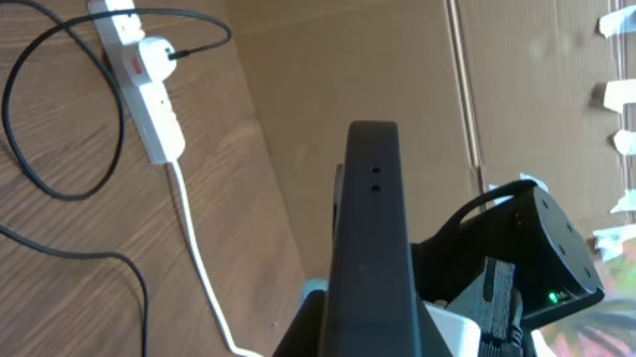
greater camera distance (point x=306, y=287, point x=199, y=190): point x=306, y=287
distance camera to point x=196, y=71 (inches): 30.7
which farther point x=243, y=81 or point x=163, y=348: point x=243, y=81
point x=481, y=72 / point x=199, y=190 distance (inches): 23.1
